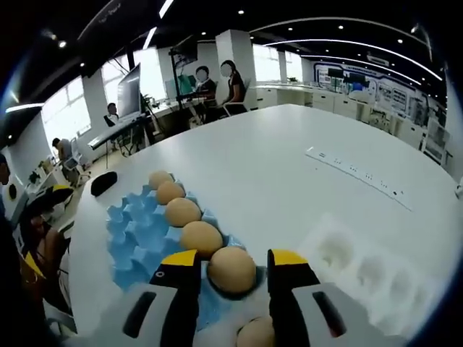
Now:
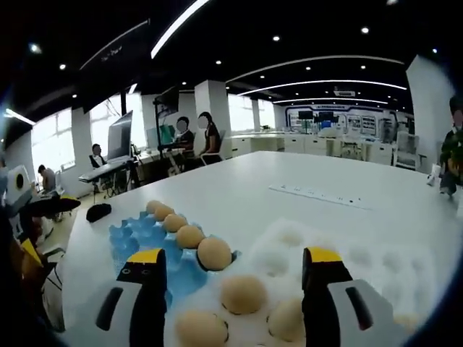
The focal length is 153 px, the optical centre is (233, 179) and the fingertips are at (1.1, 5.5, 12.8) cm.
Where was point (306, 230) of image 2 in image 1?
[355, 240]
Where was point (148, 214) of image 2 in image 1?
[151, 190]
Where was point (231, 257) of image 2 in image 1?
[256, 276]
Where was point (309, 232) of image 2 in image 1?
[359, 244]
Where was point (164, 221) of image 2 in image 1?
[167, 207]
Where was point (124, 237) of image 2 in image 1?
[124, 223]
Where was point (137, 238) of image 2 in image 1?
[134, 230]
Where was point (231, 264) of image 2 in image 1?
[256, 289]
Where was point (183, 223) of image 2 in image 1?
[192, 215]
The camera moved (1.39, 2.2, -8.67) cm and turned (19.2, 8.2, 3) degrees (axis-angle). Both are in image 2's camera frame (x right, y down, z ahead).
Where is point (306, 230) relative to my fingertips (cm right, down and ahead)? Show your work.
Match in image 1: (355, 240)
Lens distortion: too large to triangulate
Depth by eye ≈ 19.8 cm
Right of the camera ≈ 10.6 cm
Down from the camera ≈ 7.5 cm
From the fingertips = (right, down, depth) − fingertips = (10.6, 7.5, 19.8) − (1.1, 5.5, 12.8) = (9.5, 2.0, 7.0) cm
Is that point where the fingertips would close? no
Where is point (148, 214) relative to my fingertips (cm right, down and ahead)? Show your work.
Match in image 1: (151, 190)
Lens distortion: too large to triangulate
Depth by eye ≈ 27.3 cm
Right of the camera ≈ -17.5 cm
Down from the camera ≈ 7.1 cm
From the fingertips = (right, down, depth) − fingertips = (-17.5, 7.1, 27.3) − (1.1, 5.5, 12.8) = (-18.6, 1.6, 14.5) cm
Is that point where the fingertips would close? no
